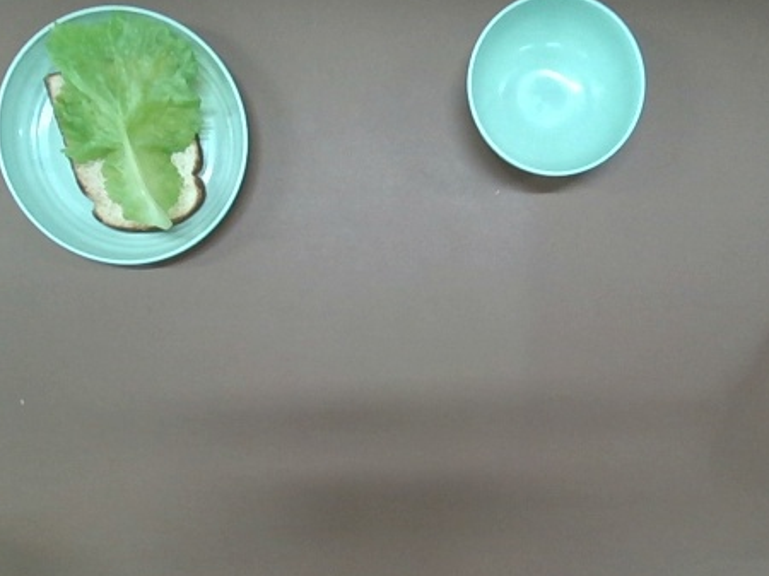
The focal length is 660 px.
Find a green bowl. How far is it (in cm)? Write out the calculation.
Pixel: (556, 72)
Opposite edges: (467, 83), (645, 83)
Span in the image = 645 - 467 = 178 px
Actual span ≈ 13.6 cm
Distance = focal length * actual span / span in the image = 660 * 13.6 / 178 = 50.4 cm
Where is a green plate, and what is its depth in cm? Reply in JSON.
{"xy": [36, 168], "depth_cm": 53.3}
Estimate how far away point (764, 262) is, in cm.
56.6
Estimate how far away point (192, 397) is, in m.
0.570
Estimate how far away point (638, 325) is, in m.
0.570
